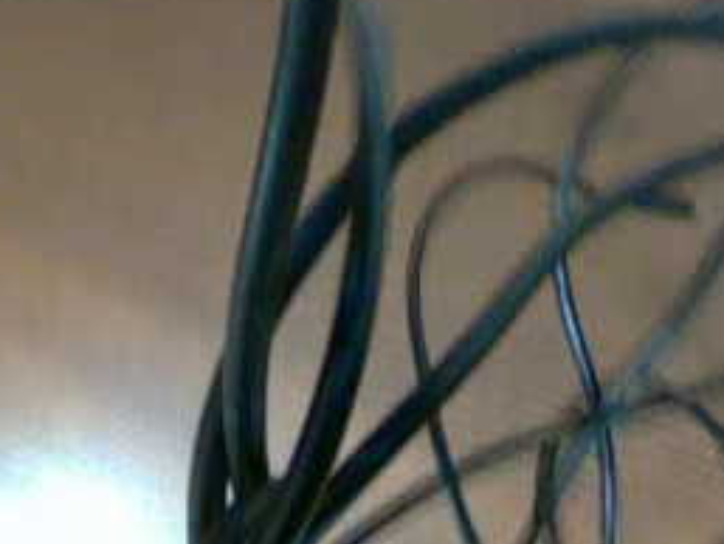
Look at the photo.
Which object has the greater depth, point (x=550, y=443) or point (x=4, y=500)? -> point (x=4, y=500)
What distance separates point (x=714, y=122) from the camera? Report lengths in inches. Just the number. -> 13.1
Checking: how far is point (x=4, y=500) from point (x=601, y=522)? Report lengths in inches. Just the number. -> 11.4
